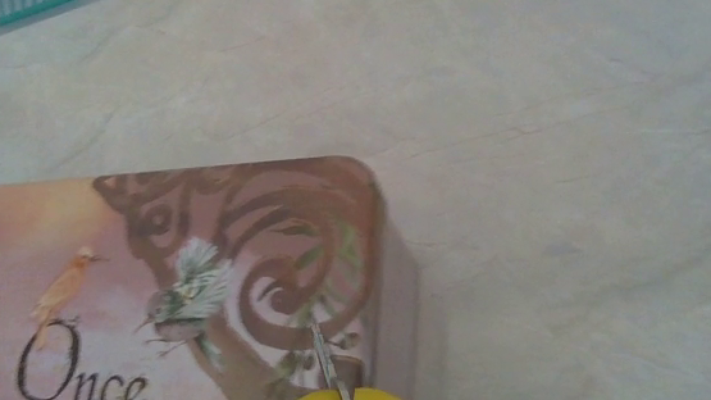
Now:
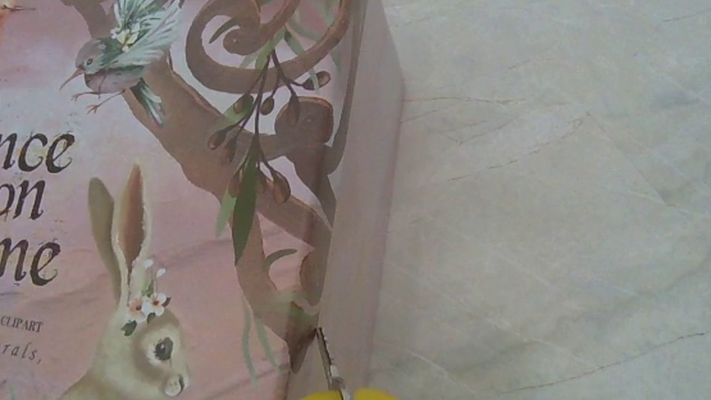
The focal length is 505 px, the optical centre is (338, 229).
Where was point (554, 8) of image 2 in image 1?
[471, 167]
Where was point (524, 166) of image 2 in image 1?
[443, 299]
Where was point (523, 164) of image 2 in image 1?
[442, 298]
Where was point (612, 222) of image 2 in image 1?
[511, 350]
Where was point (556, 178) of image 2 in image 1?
[468, 311]
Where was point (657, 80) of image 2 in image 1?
[549, 230]
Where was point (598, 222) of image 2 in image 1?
[500, 350]
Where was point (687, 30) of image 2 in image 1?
[573, 190]
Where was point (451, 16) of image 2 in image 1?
[392, 170]
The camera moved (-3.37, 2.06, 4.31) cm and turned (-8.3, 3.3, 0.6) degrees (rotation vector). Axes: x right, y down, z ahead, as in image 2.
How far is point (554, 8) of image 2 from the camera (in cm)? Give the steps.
Same point in image 1: (471, 167)
Lens distortion: small
With the camera's turn undone = (471, 167) rotated by (8.3, -3.3, -0.6) degrees = (443, 91)
Shift in x = 443 − 554 = -111 px
Pixels from centre = 443 − 338 = 105 px
Depth = (focal length × move right − pixels from centre × move ahead) / shift = (505 × (-3.37) − 105 × 4.31) / (-111) = (-1701.85 − 452.55) / (-111) = -2154.4 / (-111) = 19.4 cm
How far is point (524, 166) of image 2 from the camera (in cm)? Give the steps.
Same point in image 1: (443, 299)
Lens distortion: small
With the camera's turn undone = (443, 299) rotated by (8.3, -3.3, -0.6) degrees = (412, 224)
Shift in x = 412 − 524 = -112 px
Pixels from centre = 412 − 338 = 74 px
Depth = (focal length × move right − pixels from centre × move ahead) / shift = (505 × (-3.37) − 74 × 4.31) / (-112) = (-1701.85 − 318.94) / (-112) = -2020.79 / (-112) = 18.0 cm
